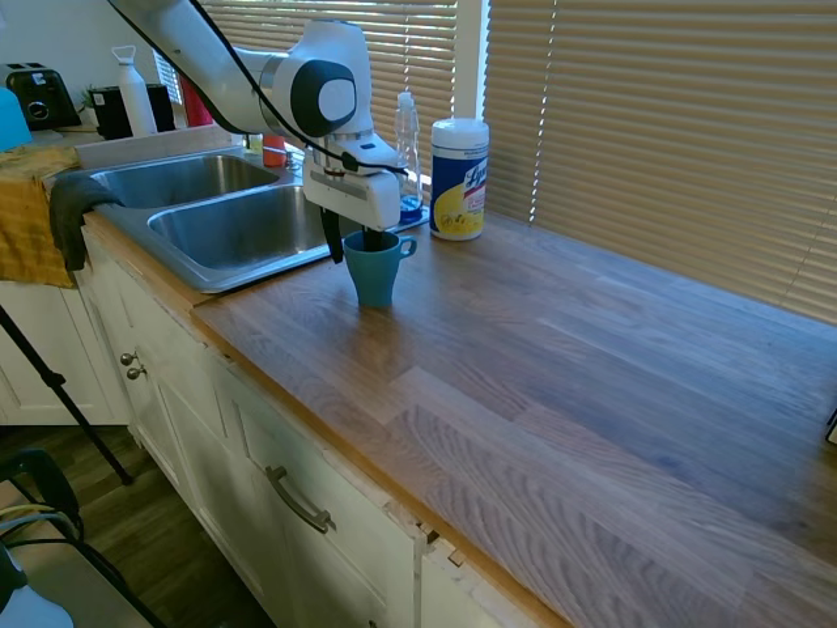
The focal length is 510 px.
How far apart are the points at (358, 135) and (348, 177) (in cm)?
5.6
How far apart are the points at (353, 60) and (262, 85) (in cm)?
12.5
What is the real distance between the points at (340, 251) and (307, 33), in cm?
33.0
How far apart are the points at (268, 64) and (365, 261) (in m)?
0.29
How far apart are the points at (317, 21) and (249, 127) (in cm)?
15.0
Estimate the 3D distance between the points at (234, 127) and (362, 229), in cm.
21.3
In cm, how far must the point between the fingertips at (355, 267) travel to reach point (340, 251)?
4.3
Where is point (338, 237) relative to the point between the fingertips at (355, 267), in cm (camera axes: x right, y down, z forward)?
-2.8, -4.9, 0.5
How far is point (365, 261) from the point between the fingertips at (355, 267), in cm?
5.7
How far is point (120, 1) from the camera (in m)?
0.45
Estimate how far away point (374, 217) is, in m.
0.70
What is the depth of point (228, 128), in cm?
65.1
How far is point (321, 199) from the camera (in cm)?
78.8
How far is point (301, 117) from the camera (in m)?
0.58
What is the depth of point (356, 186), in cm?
71.0
